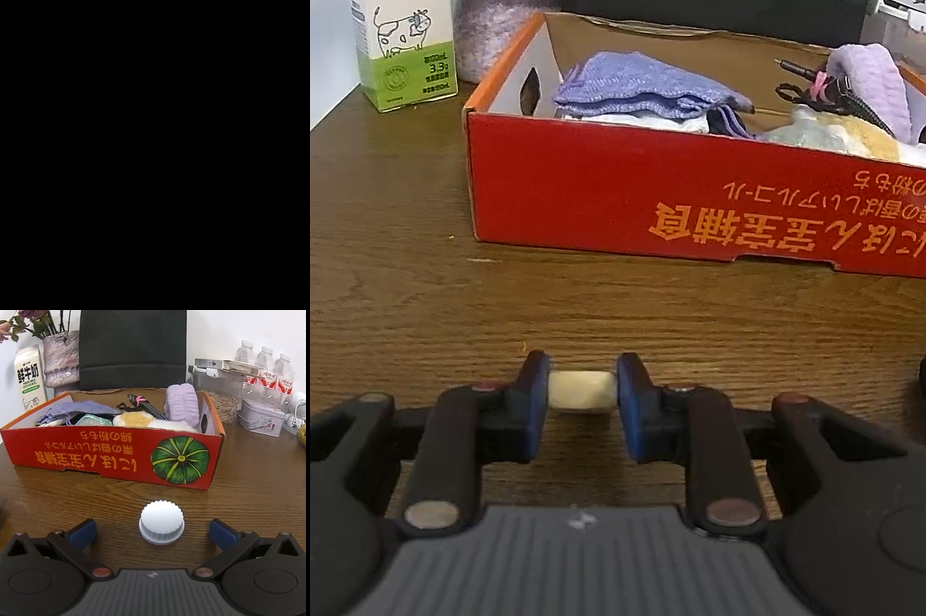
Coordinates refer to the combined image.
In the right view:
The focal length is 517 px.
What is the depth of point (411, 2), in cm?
35.2
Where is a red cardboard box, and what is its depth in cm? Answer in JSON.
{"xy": [727, 205], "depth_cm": 23.0}
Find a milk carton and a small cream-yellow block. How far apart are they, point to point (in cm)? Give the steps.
Milk carton: at (400, 6), depth ≈ 34.9 cm
Small cream-yellow block: at (581, 390), depth ≈ 14.2 cm
Gap in the image plane ≈ 26.2 cm
Depth gap = 34.9 − 14.2 = 20.7 cm
Total distance = √(gap in the image plane² + depth gap²) = √(26.2² + 20.7²) = 33.4 cm
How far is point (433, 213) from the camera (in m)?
0.278
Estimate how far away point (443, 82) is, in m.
0.406
